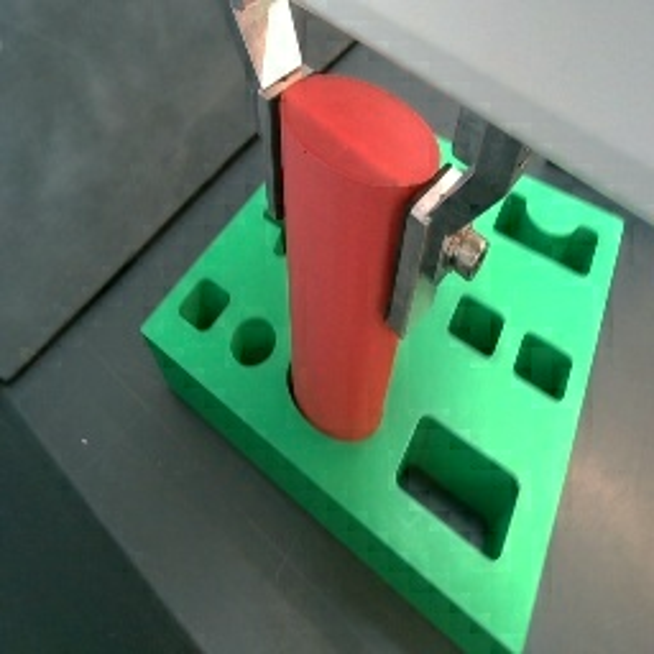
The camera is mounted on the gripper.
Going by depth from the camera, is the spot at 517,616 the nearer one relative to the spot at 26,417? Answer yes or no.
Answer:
Yes.
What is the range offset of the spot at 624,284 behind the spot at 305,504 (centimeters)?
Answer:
7.8
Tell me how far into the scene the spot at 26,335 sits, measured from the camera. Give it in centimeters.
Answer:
28.2
